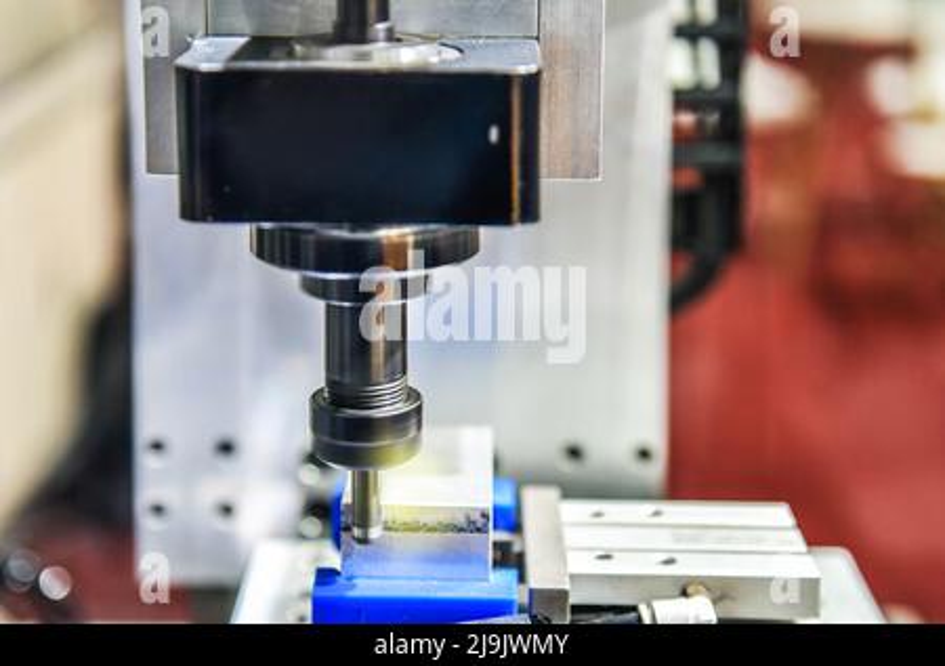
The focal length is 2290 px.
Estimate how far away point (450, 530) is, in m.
0.571
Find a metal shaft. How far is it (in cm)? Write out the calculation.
Pixel: (366, 391)
Opposite edges: (362, 307), (368, 543)
Size in pixels = √((368 - 362)² + (543 - 307)²) = 236 px
True size ≈ 5.5 cm
Depth = focal length · true size / size in pixels = 2290 · 5.5 / 236 = 53.4 cm
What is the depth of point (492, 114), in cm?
48.1
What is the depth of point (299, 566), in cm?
64.2
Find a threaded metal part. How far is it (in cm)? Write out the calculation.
Pixel: (368, 396)
Opposite edges: (328, 398), (408, 391)
Size in pixels = √((408 - 328)² + (398 - 391)²) = 80 px
True size ≈ 1.9 cm
Depth = focal length · true size / size in pixels = 2290 · 1.9 / 80 = 54.4 cm
